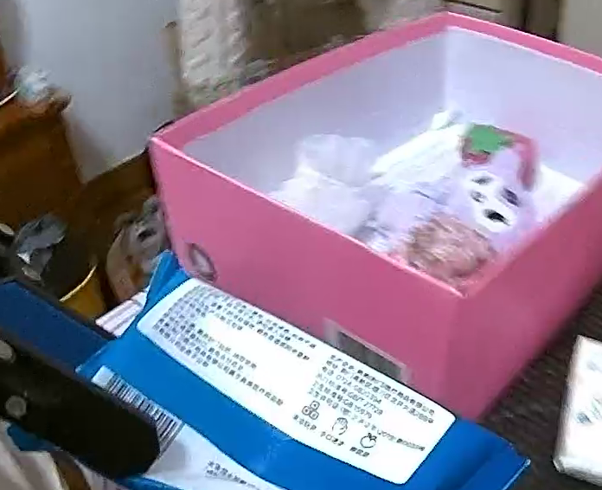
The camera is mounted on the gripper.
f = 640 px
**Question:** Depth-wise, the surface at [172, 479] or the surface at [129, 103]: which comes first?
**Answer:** The surface at [172, 479].

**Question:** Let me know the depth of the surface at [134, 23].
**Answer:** ~159.2 cm.

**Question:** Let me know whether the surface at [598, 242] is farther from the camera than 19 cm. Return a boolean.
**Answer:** True

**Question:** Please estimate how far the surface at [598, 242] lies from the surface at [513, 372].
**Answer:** ~9.6 cm.

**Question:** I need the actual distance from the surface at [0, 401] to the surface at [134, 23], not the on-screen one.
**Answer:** ~164.0 cm.

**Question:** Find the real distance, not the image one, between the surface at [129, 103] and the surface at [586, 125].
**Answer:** ~144.0 cm.

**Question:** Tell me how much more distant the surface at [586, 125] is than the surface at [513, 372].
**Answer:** ~12.4 cm.

